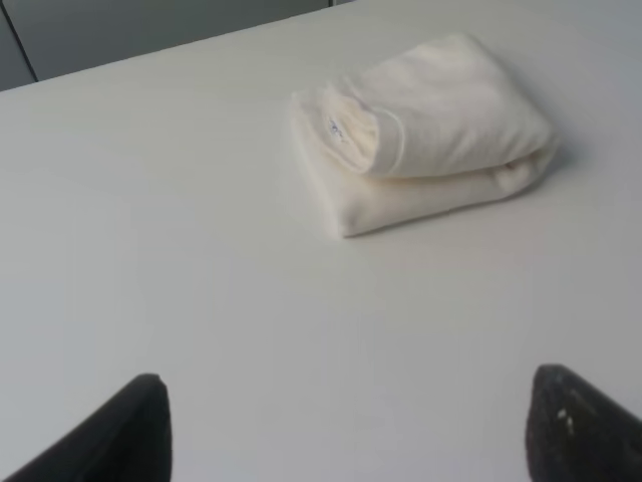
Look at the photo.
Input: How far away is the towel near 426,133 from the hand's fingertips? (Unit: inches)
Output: 13.8 inches in a straight line.
